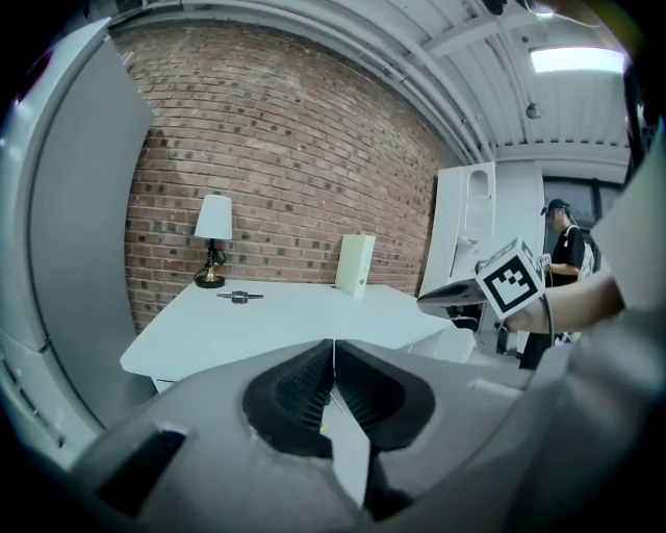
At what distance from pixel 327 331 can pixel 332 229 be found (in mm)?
633

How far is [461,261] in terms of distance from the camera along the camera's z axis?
66.73 inches

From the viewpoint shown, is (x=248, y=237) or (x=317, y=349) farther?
(x=248, y=237)

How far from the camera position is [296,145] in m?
0.730

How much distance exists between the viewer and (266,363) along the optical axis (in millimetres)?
71

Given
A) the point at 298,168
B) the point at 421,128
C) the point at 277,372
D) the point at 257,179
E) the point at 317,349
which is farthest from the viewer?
the point at 421,128

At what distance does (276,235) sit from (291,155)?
1.470 ft

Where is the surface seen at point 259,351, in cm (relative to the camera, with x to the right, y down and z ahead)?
(-17.1, 20.1, 31.5)

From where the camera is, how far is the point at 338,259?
99.9 cm

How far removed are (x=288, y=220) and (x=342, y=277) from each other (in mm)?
445

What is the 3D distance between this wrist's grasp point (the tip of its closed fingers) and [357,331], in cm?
42.5

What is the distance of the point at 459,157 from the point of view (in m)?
1.654

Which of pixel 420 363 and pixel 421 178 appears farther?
pixel 421 178

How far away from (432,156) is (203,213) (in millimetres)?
2001

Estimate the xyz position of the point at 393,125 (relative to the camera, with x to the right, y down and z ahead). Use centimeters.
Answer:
(50.0, -116.4, 101.3)

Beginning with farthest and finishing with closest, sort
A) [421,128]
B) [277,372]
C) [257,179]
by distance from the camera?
[421,128] → [257,179] → [277,372]

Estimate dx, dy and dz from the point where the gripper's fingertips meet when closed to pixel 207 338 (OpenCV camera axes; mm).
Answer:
(-308, 124, 183)

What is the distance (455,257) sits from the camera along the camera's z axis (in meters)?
1.767

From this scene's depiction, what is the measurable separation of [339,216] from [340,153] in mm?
402

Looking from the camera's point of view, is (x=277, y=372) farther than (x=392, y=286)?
No

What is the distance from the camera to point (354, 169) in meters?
0.927

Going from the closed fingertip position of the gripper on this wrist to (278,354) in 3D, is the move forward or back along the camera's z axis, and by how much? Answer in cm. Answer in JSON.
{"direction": "back", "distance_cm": 2.8}

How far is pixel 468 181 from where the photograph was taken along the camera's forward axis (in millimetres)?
1143

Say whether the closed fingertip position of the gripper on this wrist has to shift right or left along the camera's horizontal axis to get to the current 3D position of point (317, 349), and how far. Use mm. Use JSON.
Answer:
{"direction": "left", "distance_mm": 18}

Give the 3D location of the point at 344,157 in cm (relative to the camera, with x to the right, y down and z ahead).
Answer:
(6.9, -67.4, 88.1)

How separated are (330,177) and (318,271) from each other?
0.570 meters

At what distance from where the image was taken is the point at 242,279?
74.6 cm
